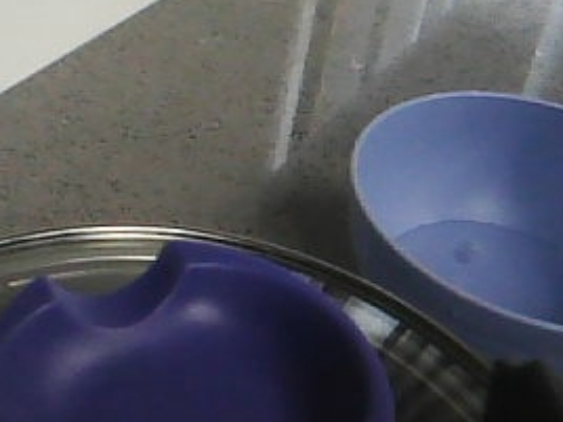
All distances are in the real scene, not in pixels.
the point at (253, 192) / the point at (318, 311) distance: 324 millimetres
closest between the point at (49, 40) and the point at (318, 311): the point at (318, 311)
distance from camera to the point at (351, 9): 651 millimetres
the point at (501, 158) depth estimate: 483 millimetres
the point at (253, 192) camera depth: 491 millimetres
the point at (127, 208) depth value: 466 millimetres
